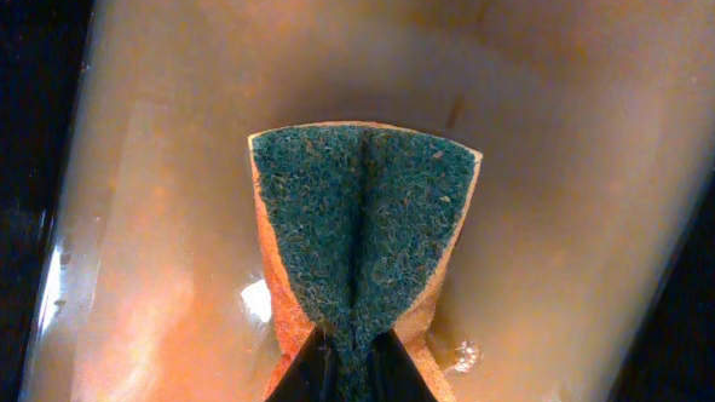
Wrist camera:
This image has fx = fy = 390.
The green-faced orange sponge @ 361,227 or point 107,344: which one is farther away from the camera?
Point 107,344 is further away.
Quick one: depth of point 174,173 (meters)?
0.111 m from the camera.
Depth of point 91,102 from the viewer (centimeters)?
Maybe 10.8 cm.
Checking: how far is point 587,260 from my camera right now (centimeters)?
I'd estimate 11.2 cm.
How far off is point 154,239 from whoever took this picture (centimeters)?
Maybe 11.4 cm.
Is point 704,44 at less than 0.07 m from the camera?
no
